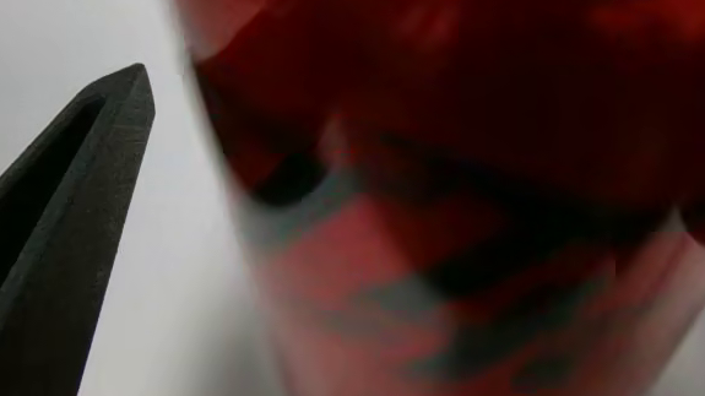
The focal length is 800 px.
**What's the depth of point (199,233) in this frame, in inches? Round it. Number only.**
9

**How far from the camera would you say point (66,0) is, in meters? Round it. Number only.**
0.28

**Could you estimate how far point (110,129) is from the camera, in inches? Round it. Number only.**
4

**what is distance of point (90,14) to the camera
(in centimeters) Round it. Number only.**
28

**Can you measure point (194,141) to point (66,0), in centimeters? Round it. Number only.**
8

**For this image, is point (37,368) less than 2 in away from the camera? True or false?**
False

